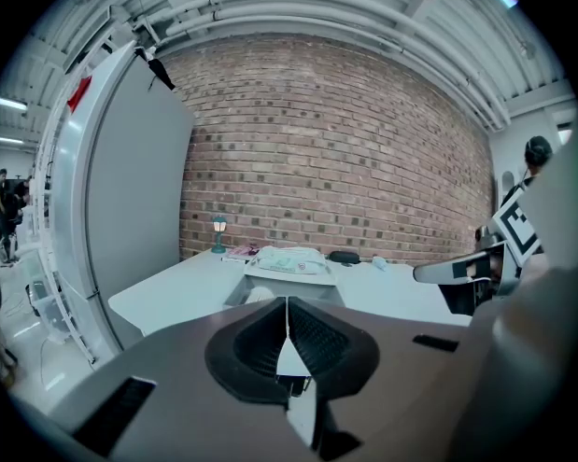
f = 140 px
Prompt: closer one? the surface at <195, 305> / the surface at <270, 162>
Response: surface at <195, 305>

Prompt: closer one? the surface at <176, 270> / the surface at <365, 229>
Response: surface at <176, 270>

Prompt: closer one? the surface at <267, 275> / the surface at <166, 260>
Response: surface at <267, 275>

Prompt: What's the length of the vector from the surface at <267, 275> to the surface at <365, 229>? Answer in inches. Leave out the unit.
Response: 26.2

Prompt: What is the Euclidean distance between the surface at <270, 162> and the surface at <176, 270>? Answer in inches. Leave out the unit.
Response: 25.7

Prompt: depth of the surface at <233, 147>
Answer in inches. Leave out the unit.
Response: 26.9

